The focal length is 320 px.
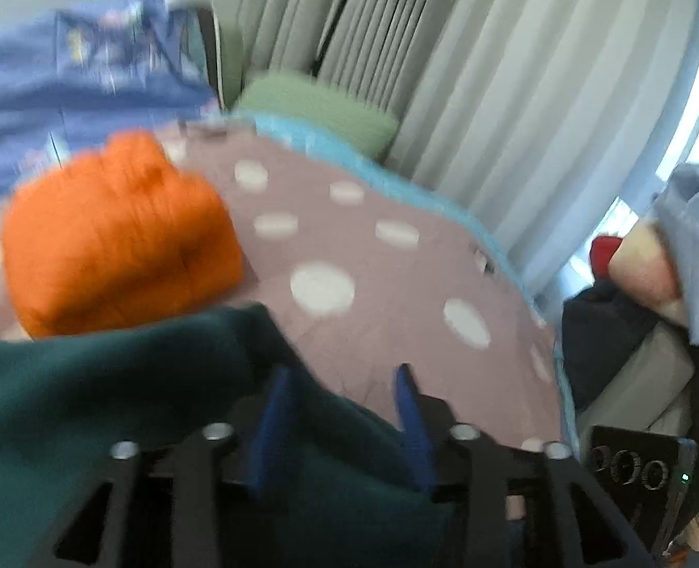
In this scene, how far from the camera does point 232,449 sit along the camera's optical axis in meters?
0.071

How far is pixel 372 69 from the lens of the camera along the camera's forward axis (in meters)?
0.850

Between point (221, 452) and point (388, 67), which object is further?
point (388, 67)

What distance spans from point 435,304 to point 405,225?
17.5 cm

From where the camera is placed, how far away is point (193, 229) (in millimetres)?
240

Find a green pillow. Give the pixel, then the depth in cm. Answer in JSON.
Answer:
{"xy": [319, 107], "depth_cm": 82.0}

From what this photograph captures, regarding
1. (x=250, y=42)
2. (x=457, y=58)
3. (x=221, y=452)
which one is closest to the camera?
(x=221, y=452)

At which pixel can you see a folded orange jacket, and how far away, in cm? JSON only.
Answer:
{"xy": [116, 237], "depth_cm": 19.1}

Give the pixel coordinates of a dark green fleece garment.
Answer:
[96, 387]

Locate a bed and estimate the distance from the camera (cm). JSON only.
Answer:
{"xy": [391, 294], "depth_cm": 34.9}

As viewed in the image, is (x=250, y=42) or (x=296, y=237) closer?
(x=296, y=237)

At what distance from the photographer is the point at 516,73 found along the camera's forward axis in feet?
2.149

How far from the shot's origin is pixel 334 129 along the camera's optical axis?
80.2 cm

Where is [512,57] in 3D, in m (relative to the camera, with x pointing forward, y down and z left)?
(0.636, -0.636, -0.460)

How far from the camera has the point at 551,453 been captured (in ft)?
0.209

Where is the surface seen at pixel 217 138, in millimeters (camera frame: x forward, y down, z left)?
(606, -324, 289)

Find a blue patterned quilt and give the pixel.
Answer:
(54, 97)

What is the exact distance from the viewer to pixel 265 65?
1039 mm

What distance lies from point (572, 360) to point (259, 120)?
91.2 centimetres

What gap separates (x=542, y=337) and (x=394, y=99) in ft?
2.637

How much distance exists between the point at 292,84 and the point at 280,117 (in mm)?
168

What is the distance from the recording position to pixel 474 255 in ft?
1.675
